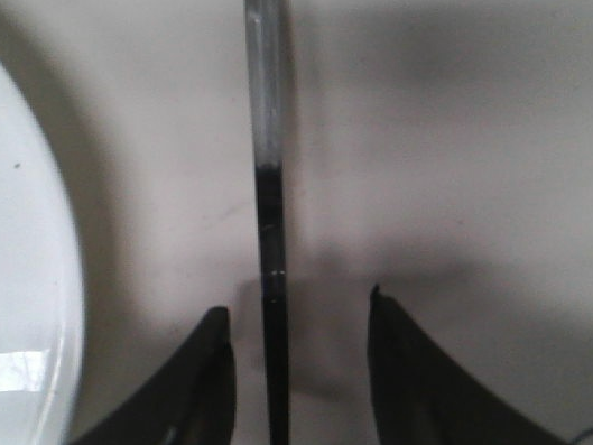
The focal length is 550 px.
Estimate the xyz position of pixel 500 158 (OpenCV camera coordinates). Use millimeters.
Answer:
(49, -15, 133)

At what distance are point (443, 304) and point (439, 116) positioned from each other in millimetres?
45

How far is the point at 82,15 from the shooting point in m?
0.138

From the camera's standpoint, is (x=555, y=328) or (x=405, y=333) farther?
(x=555, y=328)

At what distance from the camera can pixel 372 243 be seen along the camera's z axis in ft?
0.442

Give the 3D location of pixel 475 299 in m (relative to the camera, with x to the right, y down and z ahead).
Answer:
(0.043, 0.018, 0.133)

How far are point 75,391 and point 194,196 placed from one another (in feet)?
0.176

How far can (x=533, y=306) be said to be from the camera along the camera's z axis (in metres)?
0.133

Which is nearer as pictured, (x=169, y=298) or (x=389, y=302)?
(x=389, y=302)

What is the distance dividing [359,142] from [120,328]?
74 mm

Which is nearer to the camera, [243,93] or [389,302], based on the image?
[389,302]

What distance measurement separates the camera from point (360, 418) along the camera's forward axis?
0.441 feet

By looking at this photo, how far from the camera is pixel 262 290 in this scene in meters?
0.135

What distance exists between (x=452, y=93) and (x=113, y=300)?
9.7cm

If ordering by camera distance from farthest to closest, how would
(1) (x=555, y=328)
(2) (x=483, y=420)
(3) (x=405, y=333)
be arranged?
(1) (x=555, y=328), (3) (x=405, y=333), (2) (x=483, y=420)

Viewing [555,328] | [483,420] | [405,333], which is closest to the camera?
[483,420]

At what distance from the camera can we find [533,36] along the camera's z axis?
133 millimetres

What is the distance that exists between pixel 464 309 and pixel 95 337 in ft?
0.293

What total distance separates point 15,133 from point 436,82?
10.1cm

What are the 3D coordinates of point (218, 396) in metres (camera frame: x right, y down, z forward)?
(-0.013, 0.028, 0.092)

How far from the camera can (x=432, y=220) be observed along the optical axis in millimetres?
134

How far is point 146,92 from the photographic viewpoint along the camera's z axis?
0.450 feet

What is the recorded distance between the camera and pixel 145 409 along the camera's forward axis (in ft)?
0.256
